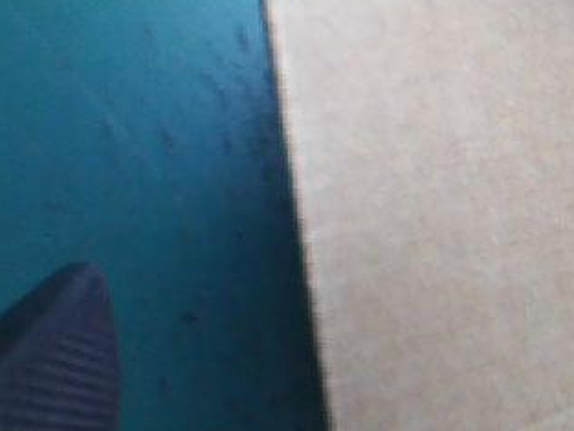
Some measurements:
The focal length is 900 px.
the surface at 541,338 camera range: 7 in
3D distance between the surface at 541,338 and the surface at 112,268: 6 in
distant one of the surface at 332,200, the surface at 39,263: the surface at 39,263
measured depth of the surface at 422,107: 7 in
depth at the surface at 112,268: 11 in
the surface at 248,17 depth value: 11 in
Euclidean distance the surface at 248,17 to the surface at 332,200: 5 in
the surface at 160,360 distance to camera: 11 in
